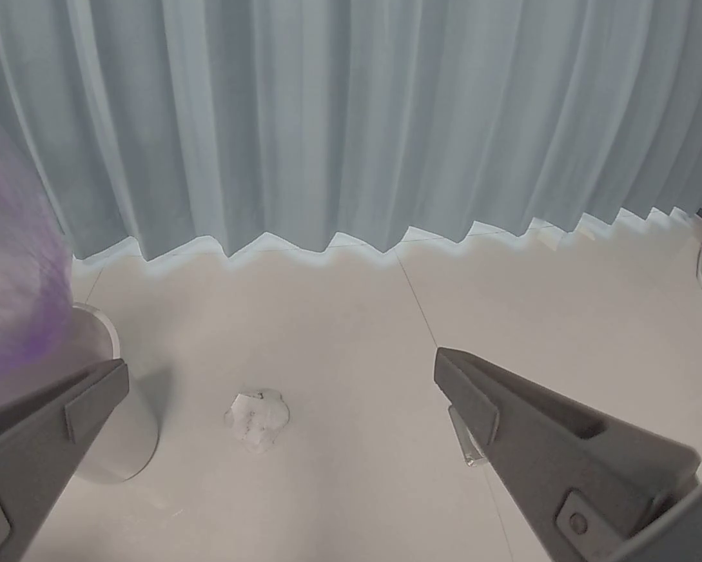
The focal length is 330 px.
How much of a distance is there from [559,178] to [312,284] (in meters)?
0.688

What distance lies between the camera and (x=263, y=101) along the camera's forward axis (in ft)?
1.856

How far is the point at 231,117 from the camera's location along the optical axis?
550 mm

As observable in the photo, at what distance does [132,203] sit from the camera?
0.619m

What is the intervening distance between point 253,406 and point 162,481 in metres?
0.200

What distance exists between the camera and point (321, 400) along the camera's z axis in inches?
23.79

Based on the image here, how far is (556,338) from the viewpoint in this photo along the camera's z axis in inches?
27.83

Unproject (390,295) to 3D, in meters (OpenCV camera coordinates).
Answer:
(0.089, 0.033, 0.772)

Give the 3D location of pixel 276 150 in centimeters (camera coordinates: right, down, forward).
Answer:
(-15.2, -27.0, 64.9)

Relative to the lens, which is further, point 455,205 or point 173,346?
point 455,205

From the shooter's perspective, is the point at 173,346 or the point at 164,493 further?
the point at 173,346

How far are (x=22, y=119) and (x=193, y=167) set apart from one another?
1.304 ft

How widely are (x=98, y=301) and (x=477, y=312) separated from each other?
0.868 m

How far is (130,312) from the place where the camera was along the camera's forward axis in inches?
25.96

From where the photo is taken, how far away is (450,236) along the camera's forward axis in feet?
2.866

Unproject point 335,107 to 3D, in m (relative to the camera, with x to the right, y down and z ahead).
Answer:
(-0.021, -0.320, 0.569)

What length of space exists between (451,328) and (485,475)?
0.296m

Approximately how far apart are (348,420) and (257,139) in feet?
1.850

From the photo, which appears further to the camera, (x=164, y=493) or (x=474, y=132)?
(x=474, y=132)

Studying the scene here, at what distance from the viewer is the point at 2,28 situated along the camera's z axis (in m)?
0.277

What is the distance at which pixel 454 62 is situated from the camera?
0.544 metres
